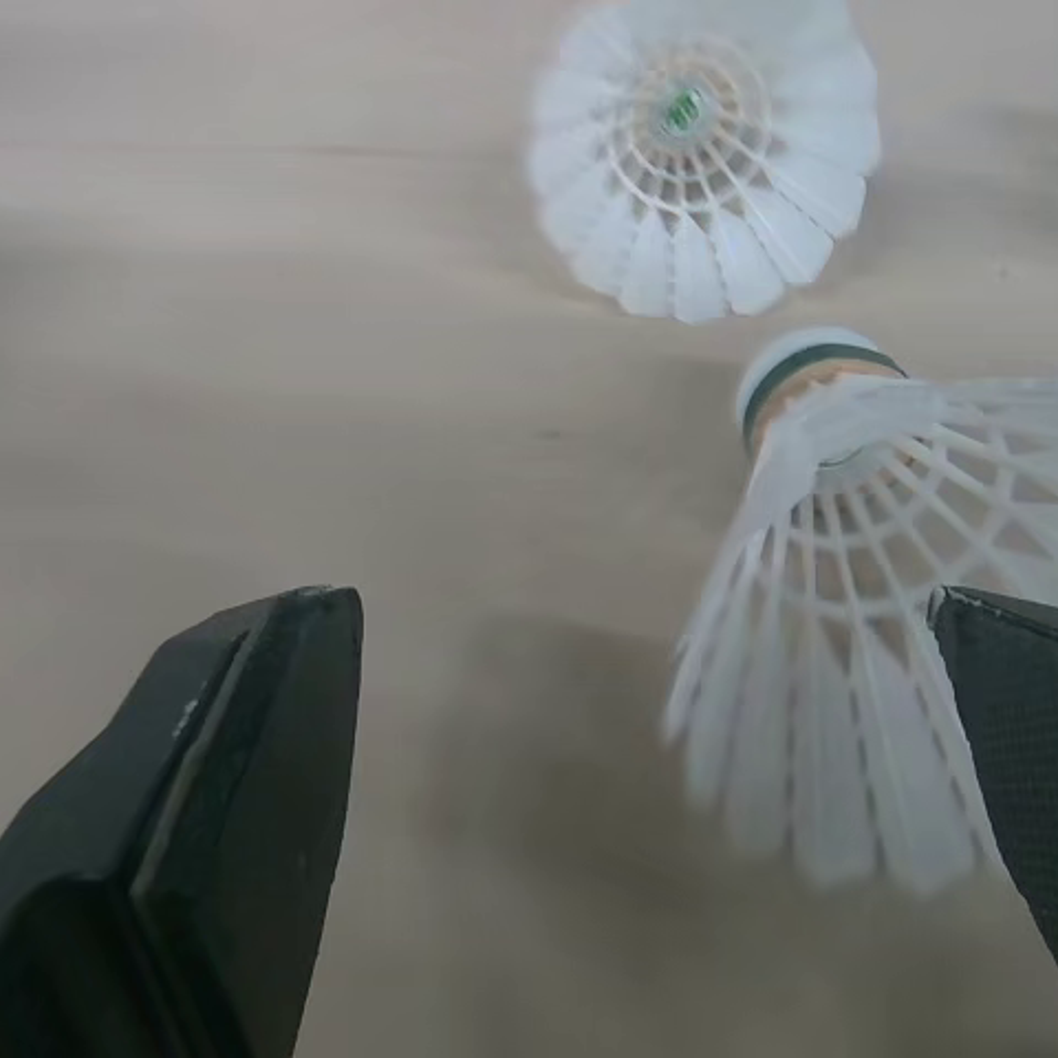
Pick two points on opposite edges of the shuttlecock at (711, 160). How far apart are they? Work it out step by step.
True span ≈ 7.1 cm
Edge pixels: (527, 160), (876, 160)
Span in pixels = 876 - 527 = 349 px
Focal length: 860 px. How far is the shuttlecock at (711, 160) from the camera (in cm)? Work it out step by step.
Distance = focal length · true span / span in pixels = 860 · 7.1 / 349 = 17.5 cm
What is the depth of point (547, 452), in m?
0.150
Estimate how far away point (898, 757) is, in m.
0.110
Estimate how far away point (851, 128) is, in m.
0.160
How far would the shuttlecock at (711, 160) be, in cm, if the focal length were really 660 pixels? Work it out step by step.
Distance = focal length · true span / span in pixels = 660 · 7.1 / 349 = 13.4 cm
